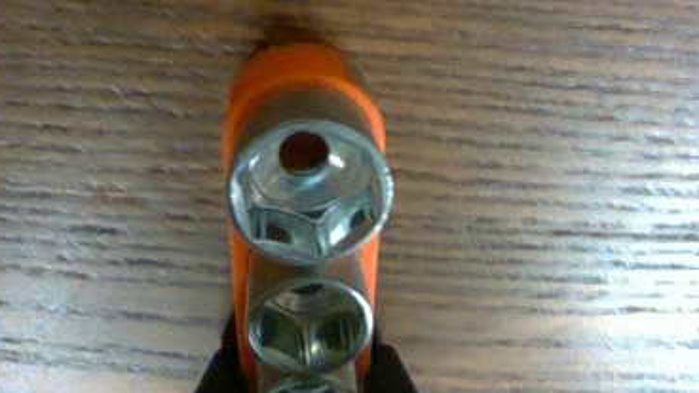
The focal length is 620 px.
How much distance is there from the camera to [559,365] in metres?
0.104

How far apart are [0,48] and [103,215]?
2.5cm

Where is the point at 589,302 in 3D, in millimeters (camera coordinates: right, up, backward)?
(37, -16, -98)

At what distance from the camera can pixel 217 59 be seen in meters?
0.073

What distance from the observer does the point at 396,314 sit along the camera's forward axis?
0.314 feet

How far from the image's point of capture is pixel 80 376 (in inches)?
3.83

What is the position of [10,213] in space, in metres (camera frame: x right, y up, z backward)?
(-0.046, -0.002, -0.081)

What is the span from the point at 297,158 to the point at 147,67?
2.2cm

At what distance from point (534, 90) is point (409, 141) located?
0.017m

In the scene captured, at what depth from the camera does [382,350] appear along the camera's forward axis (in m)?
0.093

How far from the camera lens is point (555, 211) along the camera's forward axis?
0.089m

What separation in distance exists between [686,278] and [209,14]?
0.080 metres

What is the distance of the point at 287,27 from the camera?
0.236 ft

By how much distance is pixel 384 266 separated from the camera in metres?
0.091

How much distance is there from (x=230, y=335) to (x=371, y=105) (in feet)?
0.142

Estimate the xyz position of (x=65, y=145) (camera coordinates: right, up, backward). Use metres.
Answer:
(-0.037, 0.007, -0.077)

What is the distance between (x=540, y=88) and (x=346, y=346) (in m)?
0.040

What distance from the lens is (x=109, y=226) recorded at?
0.275 ft
